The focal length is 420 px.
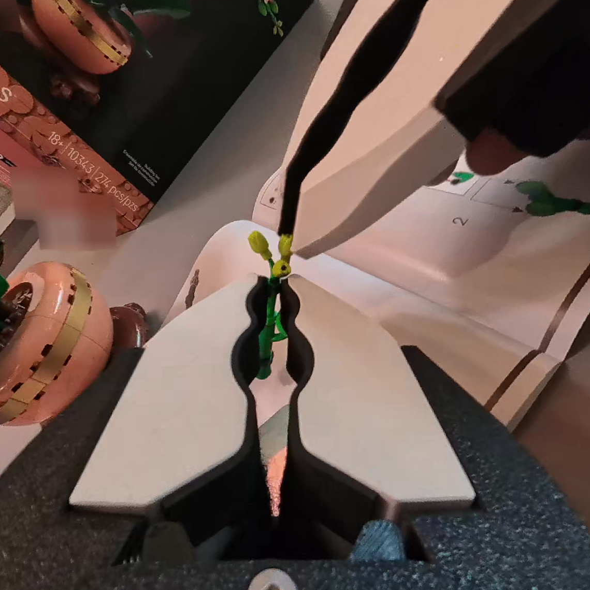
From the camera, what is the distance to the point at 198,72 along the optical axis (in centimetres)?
32.5

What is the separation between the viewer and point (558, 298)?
0.460 ft

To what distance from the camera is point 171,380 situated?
0.277ft

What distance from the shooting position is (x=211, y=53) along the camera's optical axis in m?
0.327

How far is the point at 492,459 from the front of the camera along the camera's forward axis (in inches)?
2.79

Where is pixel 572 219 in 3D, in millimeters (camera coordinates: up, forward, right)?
(26, 153, 96)

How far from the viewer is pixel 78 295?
18.5cm

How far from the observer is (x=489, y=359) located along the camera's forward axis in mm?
140

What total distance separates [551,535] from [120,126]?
1.075ft

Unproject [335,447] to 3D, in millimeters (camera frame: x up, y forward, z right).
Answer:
(-27, 72, 7)

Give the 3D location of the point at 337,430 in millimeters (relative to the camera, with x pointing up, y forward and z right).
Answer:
(-25, 75, 7)

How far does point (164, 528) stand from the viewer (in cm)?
5.8

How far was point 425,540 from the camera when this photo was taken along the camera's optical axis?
5.9cm
